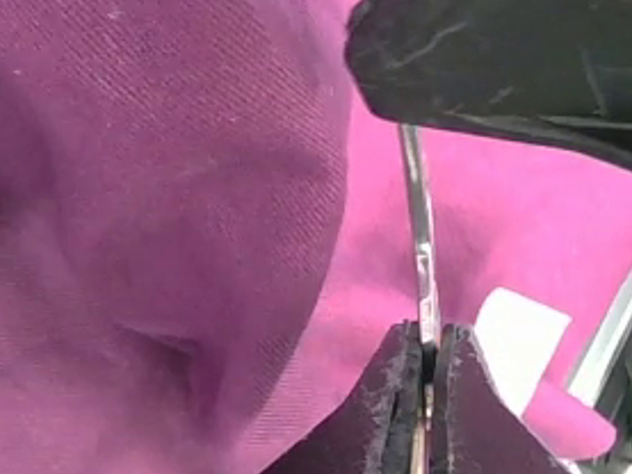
| depth order the spot at pixel <525, 447> vs the spot at pixel <448, 315> - farther | spot at pixel <448, 315> |
| nearer to lens (the spot at pixel <115, 409> / the spot at pixel <350, 258>) | spot at pixel <115, 409> |
| camera depth of the spot at pixel <334, 386> (metres) | 0.221 |
| camera range to the spot at pixel <249, 30> (metres) | 0.134 |
| range to the spot at pixel <90, 456> (metres) | 0.197 |
